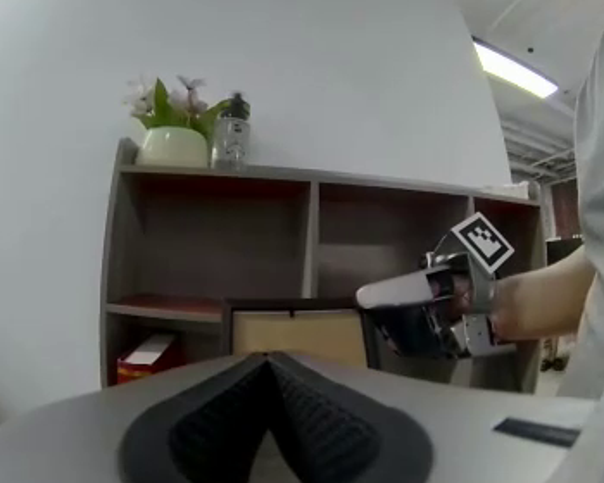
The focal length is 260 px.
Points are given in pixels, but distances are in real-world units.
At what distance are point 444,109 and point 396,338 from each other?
2.158ft

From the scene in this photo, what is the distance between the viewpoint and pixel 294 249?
495 mm

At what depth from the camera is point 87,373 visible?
383mm

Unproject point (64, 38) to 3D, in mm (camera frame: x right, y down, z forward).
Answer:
(-647, -586, 420)

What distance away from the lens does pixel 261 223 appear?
49.3 cm

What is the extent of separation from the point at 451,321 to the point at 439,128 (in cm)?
56.8

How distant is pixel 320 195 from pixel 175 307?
1.012ft

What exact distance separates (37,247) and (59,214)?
9.1 centimetres

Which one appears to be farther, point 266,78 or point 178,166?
point 266,78

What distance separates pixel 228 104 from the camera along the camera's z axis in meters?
0.424

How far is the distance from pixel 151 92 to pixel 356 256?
500 millimetres

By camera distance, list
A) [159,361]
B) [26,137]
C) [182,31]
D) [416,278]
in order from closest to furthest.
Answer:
[416,278] < [159,361] < [26,137] < [182,31]

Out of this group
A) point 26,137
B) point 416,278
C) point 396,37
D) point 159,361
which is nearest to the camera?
point 416,278

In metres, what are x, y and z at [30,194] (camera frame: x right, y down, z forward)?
(-0.594, -0.100, 0.379)

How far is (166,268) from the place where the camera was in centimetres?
44.3

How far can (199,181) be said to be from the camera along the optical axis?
0.386m

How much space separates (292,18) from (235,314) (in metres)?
0.769

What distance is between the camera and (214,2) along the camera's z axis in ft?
1.768

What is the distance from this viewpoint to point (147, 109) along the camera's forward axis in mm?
364

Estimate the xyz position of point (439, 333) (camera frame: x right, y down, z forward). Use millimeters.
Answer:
(145, 96, 261)

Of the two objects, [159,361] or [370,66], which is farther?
[370,66]

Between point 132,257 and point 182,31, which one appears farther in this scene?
point 182,31

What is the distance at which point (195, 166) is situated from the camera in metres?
0.391
